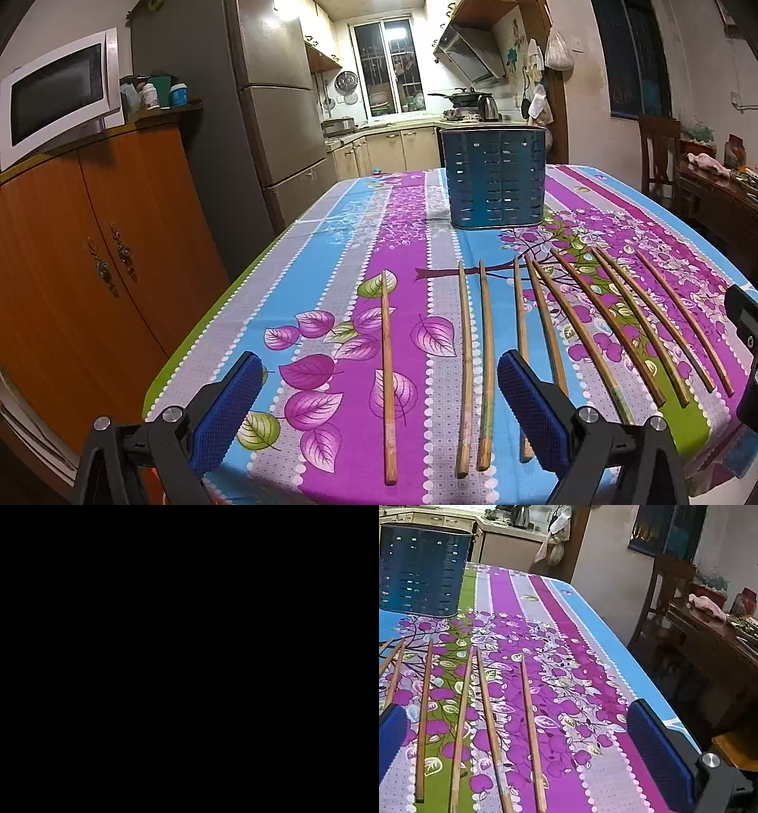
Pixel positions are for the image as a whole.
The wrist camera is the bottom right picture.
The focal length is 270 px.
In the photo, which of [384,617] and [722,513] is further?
[722,513]

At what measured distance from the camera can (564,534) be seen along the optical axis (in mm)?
1547

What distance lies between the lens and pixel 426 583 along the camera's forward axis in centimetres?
35.2

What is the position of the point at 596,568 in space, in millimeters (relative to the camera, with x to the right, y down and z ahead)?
(198, -593, 1690)

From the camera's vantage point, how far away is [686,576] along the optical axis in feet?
6.29

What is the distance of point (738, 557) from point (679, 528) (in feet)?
1.91

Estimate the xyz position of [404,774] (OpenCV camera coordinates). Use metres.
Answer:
(-0.123, 0.095, 0.165)

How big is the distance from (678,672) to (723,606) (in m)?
0.76

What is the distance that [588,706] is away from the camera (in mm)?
324

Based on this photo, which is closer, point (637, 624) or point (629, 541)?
point (629, 541)

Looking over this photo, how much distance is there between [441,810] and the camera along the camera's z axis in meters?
0.16

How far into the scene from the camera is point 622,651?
506 millimetres

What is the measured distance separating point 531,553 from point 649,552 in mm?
889

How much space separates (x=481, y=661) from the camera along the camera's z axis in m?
0.33

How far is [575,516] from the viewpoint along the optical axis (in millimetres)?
1508

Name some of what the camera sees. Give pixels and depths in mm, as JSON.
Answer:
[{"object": "patterned tablecloth", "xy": [559, 623], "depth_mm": 526}]

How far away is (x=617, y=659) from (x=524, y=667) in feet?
0.61
